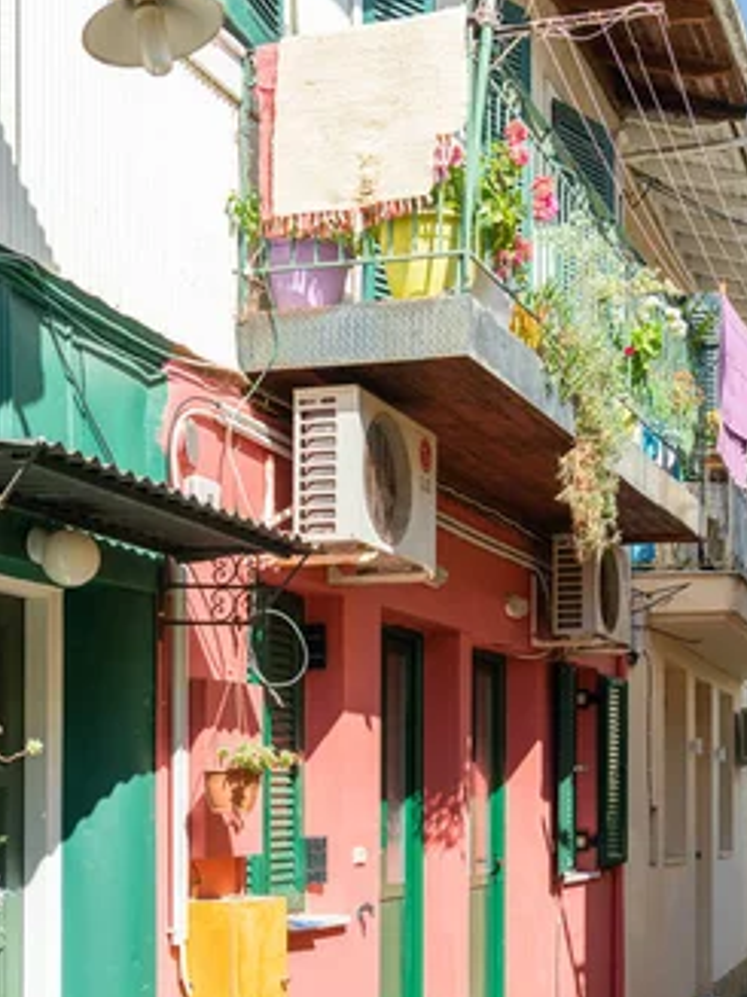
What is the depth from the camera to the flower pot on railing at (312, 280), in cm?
759.8
